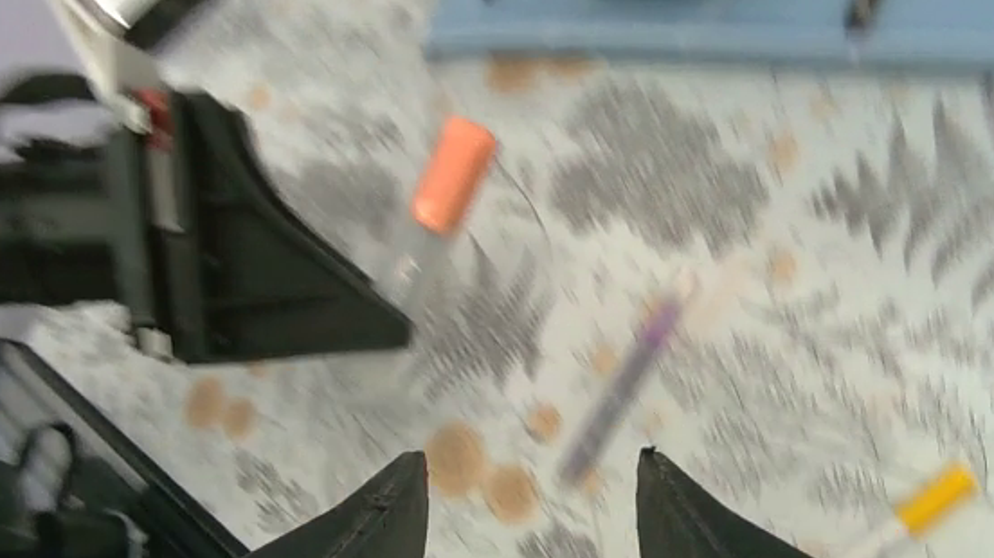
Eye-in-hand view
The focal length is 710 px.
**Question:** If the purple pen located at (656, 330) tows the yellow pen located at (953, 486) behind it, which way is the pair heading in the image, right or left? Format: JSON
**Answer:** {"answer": "left"}

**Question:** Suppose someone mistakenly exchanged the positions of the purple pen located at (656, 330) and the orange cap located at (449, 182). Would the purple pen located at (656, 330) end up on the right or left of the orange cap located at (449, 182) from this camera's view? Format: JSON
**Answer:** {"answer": "left"}

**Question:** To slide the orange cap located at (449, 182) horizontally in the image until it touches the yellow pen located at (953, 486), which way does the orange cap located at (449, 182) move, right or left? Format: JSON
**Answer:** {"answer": "right"}

